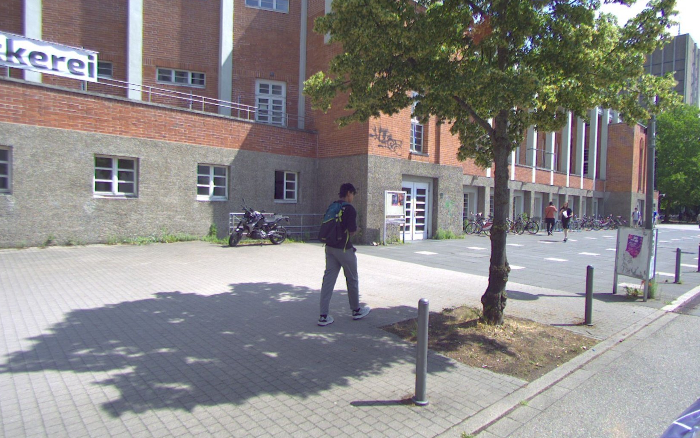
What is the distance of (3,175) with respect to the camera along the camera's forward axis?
10.6 m

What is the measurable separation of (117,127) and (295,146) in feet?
20.4

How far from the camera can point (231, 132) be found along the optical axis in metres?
14.5

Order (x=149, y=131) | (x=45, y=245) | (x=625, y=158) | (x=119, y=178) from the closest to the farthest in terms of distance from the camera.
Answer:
(x=45, y=245) → (x=149, y=131) → (x=119, y=178) → (x=625, y=158)

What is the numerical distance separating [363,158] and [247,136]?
4.16 meters

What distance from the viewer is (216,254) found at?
10649 mm

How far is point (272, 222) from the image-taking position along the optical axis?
13.1 m

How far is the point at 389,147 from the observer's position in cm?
1561

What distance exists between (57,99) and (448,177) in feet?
45.6

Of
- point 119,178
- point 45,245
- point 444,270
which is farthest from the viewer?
point 119,178

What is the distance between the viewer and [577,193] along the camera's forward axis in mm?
33579

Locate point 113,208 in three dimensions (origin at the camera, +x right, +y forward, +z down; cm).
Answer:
(-679, 1208, -29)

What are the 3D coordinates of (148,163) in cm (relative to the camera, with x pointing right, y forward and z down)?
(-606, 1269, -161)

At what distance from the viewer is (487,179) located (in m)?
24.3

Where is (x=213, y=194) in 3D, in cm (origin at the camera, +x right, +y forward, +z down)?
(-529, 1635, -90)

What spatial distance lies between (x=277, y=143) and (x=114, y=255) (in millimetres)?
7357

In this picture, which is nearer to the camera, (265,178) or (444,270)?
(444,270)

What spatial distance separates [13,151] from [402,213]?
11.5 meters

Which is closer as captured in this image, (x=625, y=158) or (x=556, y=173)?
(x=556, y=173)

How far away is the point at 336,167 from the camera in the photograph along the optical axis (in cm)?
1615

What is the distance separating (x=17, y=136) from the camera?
34.6 ft

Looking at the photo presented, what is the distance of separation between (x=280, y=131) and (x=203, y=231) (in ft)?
15.0

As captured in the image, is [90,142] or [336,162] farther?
[336,162]
